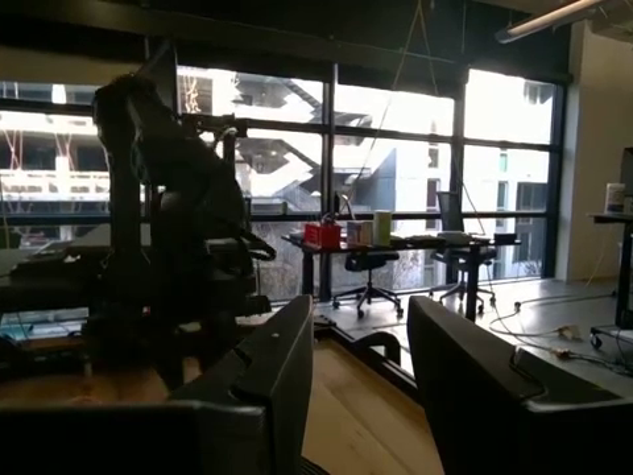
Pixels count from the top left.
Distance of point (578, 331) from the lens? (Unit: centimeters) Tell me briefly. The estimated depth of point (578, 331) from the camera is 354.3 centimeters.
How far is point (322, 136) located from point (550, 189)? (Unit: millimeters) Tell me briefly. Point (322, 136) and point (550, 189) are 2969 millimeters apart.
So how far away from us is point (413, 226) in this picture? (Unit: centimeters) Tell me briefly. Measured from the camera, point (413, 226) is 439.5 centimeters away.
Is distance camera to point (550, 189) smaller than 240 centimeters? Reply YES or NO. NO
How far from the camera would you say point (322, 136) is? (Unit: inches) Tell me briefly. Point (322, 136) lies at roughly 154.6 inches from the camera.
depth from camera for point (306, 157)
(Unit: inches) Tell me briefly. The range from the camera to point (306, 157) is 153.0 inches.
